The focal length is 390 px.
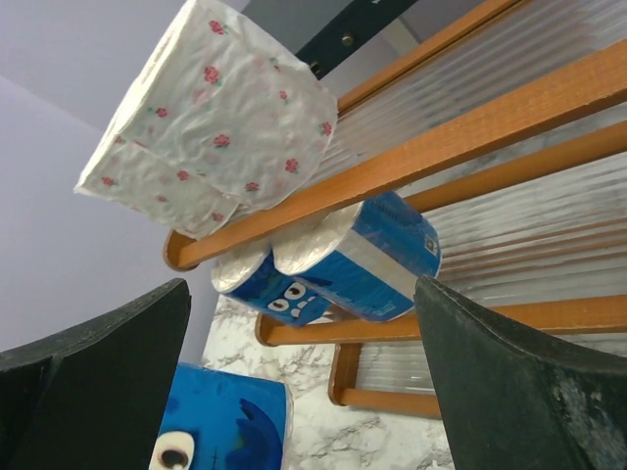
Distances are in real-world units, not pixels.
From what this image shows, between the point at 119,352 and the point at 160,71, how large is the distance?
0.531ft

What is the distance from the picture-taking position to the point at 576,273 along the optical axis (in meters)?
0.387

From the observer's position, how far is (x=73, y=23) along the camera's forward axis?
731 mm

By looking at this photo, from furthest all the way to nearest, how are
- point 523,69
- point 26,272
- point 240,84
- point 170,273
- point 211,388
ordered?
point 170,273
point 26,272
point 240,84
point 211,388
point 523,69

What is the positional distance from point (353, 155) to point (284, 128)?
0.047 meters

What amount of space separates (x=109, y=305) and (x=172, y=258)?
0.568 meters

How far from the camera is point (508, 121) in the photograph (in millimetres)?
161

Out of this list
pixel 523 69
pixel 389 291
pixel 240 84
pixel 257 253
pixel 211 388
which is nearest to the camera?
pixel 523 69

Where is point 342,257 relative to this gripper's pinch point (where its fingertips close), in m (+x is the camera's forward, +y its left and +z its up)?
(0.126, -0.025, 0.005)

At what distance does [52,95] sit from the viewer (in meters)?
0.884

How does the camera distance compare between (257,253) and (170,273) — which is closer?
(257,253)

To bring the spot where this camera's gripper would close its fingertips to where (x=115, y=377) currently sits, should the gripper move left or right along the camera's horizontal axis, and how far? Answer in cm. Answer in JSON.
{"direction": "left", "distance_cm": 4.4}

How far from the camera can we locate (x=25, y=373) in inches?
2.64

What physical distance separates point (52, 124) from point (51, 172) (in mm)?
125

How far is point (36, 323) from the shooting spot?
2.467 feet

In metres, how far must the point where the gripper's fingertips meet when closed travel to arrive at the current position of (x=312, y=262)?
0.128

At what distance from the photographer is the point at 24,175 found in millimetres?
817

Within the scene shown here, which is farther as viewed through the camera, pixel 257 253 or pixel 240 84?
pixel 257 253

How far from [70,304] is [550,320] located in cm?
87.5

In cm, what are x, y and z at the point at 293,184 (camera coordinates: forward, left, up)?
(26.5, 1.6, 3.6)

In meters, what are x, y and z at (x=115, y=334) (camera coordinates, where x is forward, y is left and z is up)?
(0.095, 0.050, -0.024)

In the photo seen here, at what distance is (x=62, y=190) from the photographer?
0.860m

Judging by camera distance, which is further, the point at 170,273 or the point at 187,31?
the point at 170,273

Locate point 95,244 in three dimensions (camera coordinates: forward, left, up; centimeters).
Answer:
(87.3, 50.4, -1.7)

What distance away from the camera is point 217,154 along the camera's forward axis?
23.9 cm

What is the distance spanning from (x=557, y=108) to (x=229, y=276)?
0.946 ft

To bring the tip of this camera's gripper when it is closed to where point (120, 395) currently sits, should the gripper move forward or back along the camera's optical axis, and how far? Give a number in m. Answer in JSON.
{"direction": "back", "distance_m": 0.051}
